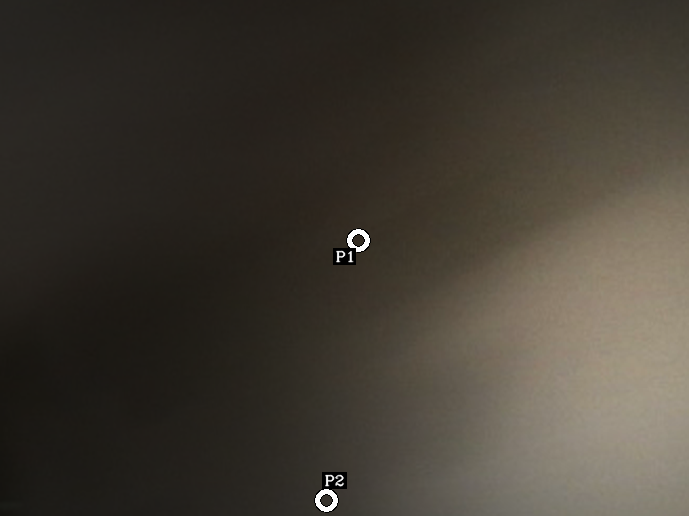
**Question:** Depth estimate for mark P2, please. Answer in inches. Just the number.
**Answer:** 9.1

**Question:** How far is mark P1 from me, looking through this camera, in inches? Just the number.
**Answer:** 7.8

